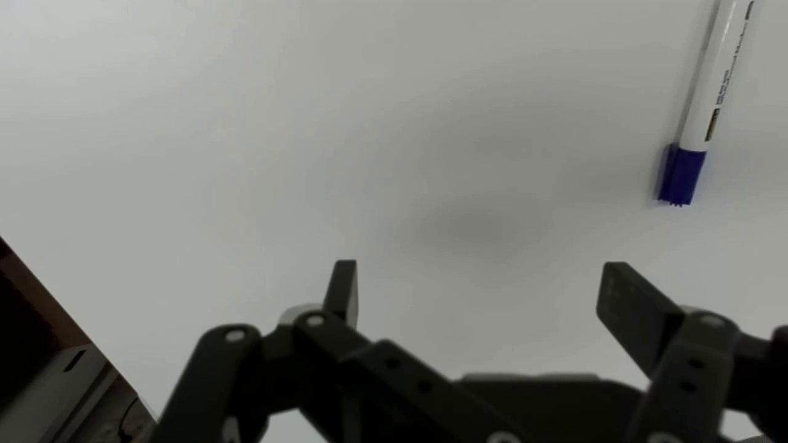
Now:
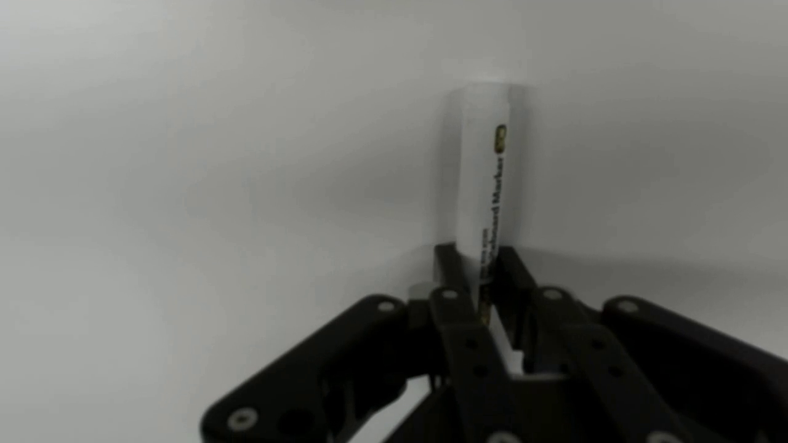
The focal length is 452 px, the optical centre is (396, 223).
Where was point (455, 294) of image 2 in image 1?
on the gripper
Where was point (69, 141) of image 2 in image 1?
[398, 76]
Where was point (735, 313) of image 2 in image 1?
out of view
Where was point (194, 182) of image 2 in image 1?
[478, 88]
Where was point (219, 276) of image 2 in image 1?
[489, 149]
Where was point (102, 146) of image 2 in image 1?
[419, 75]
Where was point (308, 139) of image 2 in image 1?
[555, 45]
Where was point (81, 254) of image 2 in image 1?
[396, 152]
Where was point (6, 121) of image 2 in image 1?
[357, 70]
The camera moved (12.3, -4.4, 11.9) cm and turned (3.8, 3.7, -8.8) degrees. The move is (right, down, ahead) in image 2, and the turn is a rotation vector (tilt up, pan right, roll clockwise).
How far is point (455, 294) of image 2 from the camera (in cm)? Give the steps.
In image 1: it moves with the camera, so can't triangulate
Depth by eye ≈ 12.8 cm
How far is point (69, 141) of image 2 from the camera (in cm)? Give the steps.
In image 1: (398, 76)
Lens distortion: small
With the camera's turn undone = (398, 76) rotated by (-3.8, -3.7, 8.8) degrees = (389, 108)
Parallax in x = 389 - 69 = 320 px
Pixels from centre = 389 - 396 = -7 px
Depth = (focal length * move right - pixels from centre * move ahead) / parallax = (452 * 12.3 - (-7) * 11.9) / 320 = (5559.6 - (-83.3)) / 320 = 5642.9 / 320 = 17.6 cm
